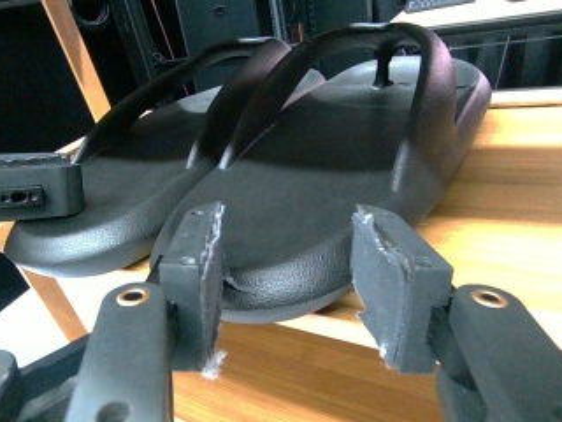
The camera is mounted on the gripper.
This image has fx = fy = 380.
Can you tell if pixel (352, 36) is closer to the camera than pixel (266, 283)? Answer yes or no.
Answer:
no
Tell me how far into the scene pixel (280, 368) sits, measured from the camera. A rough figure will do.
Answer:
Depth: 13 inches.
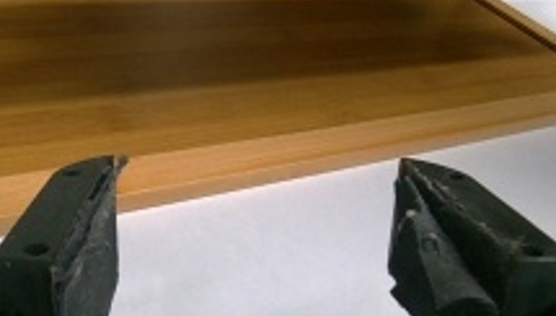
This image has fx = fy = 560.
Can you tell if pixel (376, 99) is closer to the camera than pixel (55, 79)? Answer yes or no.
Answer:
no
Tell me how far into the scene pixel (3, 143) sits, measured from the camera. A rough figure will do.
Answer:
Depth: 8 inches.
